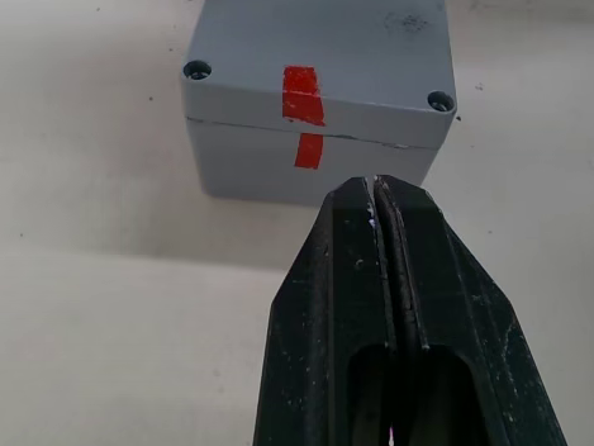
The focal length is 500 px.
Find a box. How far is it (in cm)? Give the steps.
Position in the image: (318, 84)
Endpoints: (186, 63), (453, 89)
Size in pixels = sqrt((453 - 186)^2 + (89 - 63)^2) = 268 px
Physical size ≈ 7.5 cm
Distance = focal length * physical size / size in pixels = 500 * 7.5 / 268 = 14.0 cm
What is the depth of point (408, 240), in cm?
7.1
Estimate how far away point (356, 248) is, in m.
0.07
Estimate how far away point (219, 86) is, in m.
0.13
